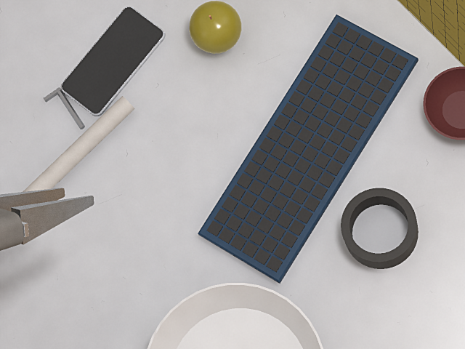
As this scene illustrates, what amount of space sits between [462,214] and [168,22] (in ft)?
1.622

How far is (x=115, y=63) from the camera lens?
82.36 inches

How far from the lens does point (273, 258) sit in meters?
1.977

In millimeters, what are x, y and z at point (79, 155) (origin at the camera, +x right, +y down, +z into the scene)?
(-210, -26, 2052)

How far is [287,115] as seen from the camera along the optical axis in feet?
6.640

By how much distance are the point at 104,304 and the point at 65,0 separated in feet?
1.465

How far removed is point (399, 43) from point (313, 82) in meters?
0.130

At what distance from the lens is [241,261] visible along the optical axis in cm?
200.0

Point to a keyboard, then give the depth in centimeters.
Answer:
(308, 147), 200.7 centimeters

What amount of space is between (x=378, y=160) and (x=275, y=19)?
25.2cm

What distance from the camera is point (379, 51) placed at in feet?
6.645

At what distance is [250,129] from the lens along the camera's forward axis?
2.045 m

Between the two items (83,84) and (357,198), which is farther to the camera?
(83,84)

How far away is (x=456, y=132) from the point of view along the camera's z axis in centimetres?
198.6

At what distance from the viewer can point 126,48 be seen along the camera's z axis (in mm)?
2095

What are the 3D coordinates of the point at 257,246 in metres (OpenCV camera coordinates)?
(0.033, 0.095, 1.987)
